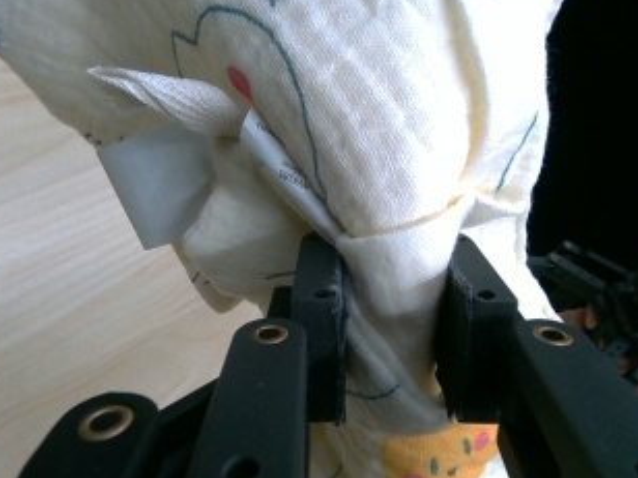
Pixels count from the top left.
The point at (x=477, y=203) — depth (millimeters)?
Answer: 92 mm, roughly.
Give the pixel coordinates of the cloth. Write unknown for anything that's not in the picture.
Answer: (x=392, y=121)
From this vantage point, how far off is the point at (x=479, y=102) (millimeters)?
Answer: Its depth is about 80 mm.
